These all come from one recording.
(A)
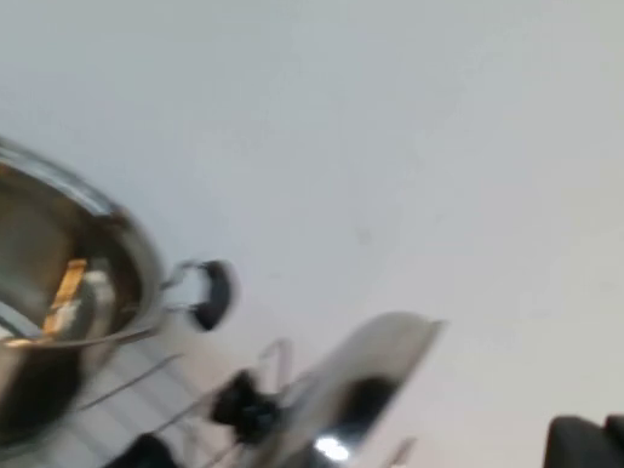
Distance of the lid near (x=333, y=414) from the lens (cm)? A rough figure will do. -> approx. 34 cm
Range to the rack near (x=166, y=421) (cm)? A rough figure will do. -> approx. 58 cm
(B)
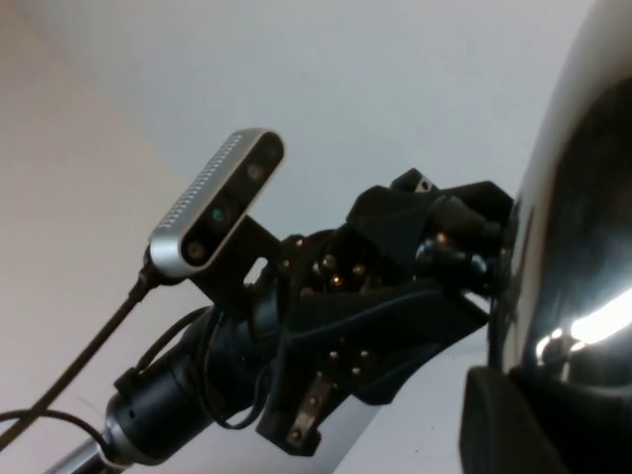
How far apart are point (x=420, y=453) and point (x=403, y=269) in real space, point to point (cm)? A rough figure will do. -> approx. 90 cm
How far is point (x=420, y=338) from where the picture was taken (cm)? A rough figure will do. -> approx. 21 cm
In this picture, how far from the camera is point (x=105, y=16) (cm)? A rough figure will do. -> approx. 112 cm
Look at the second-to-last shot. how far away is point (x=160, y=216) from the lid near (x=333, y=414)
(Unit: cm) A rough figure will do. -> approx. 37 cm
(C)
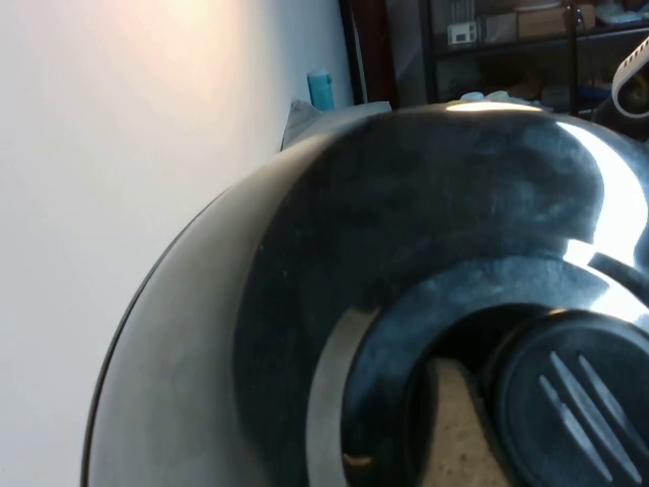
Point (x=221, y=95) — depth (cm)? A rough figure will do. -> approx. 93 cm
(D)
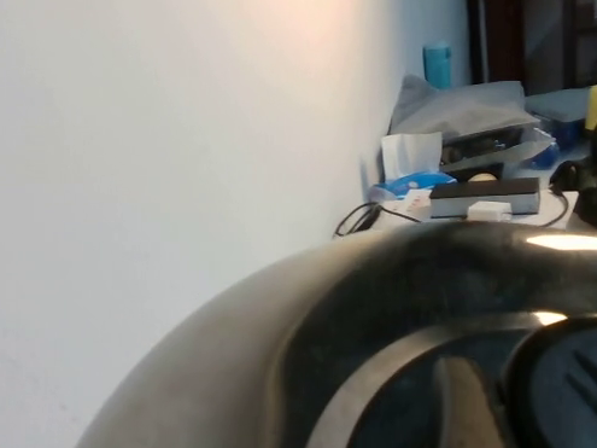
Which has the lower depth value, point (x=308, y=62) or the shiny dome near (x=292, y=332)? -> the shiny dome near (x=292, y=332)
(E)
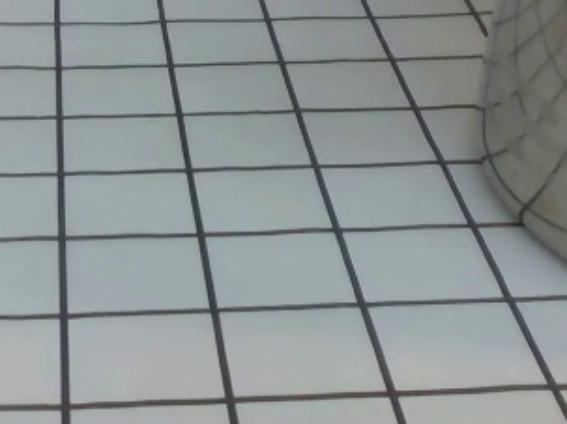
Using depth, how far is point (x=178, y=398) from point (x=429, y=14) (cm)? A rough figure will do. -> approx. 29 cm
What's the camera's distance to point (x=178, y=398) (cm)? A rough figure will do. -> approx. 34 cm
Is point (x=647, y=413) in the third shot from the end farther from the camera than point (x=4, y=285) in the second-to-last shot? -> no
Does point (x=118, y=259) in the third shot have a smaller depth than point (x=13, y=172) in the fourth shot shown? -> no
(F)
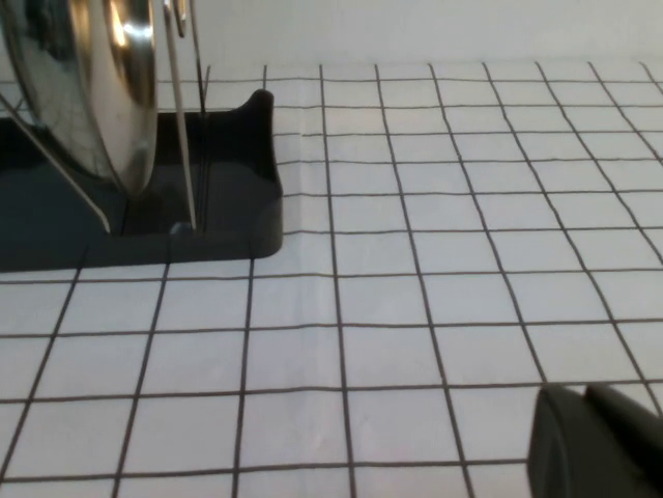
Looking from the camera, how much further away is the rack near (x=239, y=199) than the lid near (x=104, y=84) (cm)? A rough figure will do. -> approx. 12 cm
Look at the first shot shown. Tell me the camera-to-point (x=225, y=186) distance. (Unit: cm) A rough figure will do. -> approx. 63 cm
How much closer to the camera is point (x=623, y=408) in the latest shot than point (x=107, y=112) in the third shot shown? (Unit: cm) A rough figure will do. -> 51 cm
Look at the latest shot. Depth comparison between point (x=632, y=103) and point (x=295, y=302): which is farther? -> point (x=632, y=103)
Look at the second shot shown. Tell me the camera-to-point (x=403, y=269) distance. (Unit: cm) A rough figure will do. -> approx. 23 cm
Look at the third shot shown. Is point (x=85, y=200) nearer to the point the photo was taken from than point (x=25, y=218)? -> no
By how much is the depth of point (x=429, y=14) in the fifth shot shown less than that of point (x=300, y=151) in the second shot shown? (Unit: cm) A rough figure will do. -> 51 cm
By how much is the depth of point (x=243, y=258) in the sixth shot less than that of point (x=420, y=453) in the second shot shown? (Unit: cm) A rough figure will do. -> 67 cm
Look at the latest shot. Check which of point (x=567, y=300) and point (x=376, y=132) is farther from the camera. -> point (x=376, y=132)
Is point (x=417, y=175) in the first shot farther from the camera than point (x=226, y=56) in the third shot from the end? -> no
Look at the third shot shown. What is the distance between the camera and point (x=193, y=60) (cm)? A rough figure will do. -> approx. 84 cm
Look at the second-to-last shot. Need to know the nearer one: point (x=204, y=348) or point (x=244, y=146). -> point (x=204, y=348)
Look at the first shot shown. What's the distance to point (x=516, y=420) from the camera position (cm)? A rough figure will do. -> approx. 56 cm
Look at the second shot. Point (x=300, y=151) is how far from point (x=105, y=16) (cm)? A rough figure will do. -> approx. 44 cm
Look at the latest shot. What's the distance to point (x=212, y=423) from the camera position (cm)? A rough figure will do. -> approx. 29 cm
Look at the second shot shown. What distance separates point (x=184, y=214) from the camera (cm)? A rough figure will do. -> approx. 29 cm
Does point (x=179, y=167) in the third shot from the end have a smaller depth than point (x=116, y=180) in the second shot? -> yes
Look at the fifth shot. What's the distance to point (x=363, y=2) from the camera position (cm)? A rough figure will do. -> approx. 57 cm
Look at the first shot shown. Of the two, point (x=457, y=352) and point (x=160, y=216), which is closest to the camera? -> point (x=457, y=352)
